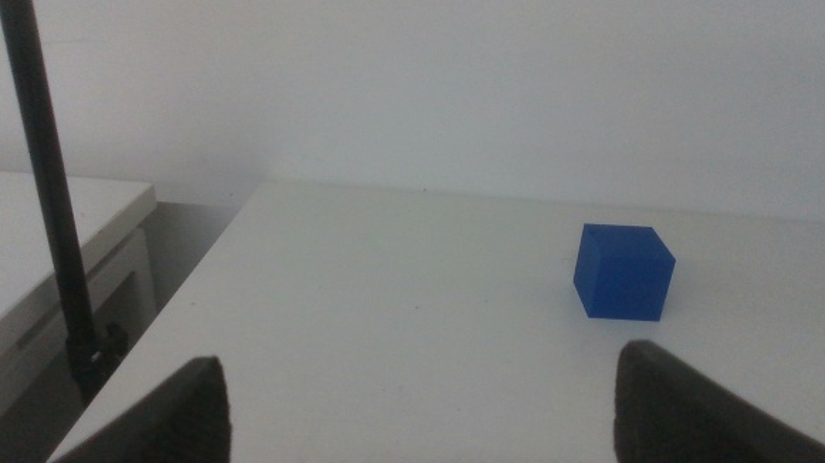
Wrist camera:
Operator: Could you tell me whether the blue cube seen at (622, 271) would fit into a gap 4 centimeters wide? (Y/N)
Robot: N
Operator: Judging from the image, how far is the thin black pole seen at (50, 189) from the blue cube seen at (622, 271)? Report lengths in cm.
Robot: Somewhere around 39.6 centimeters.
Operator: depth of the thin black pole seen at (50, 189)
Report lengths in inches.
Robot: It's roughly 17.4 inches from the lens.
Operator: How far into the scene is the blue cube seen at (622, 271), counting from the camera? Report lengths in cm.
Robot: 44.5 centimeters from the camera.
